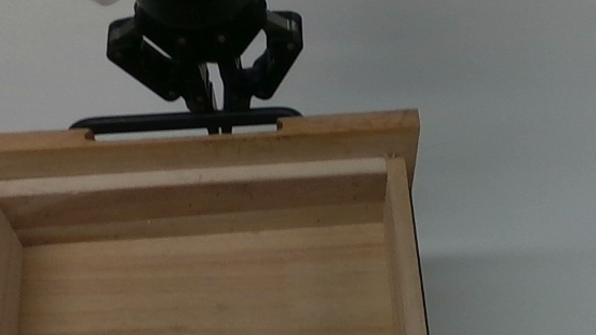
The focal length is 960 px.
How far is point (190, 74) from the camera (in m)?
0.638
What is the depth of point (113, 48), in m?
0.622
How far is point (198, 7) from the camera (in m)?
0.564
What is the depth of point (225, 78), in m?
0.643
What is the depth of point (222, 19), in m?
0.578
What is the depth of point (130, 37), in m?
0.624
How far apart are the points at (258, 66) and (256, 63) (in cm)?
0.3
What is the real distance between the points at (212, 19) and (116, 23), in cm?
9.1
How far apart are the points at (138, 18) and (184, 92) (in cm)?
7.2
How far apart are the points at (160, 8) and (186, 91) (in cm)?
10.3
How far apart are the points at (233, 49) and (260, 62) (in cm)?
4.1
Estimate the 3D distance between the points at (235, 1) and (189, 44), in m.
0.054
